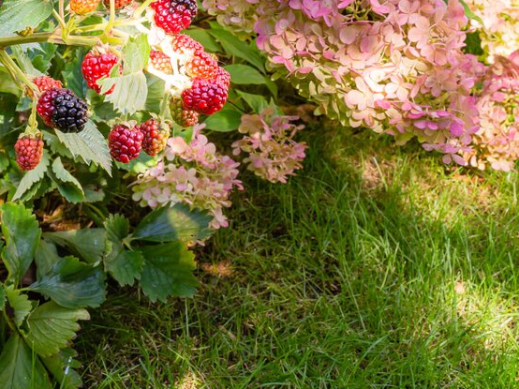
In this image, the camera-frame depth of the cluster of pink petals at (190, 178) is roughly 79.0 centimeters.
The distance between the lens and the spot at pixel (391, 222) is 86.1 centimeters.
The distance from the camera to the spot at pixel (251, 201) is 88.9 centimeters.
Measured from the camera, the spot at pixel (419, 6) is 77.7 centimeters away.
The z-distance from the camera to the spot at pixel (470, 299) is 79.1 centimeters.
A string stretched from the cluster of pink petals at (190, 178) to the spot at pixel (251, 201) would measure 11.6 centimeters.
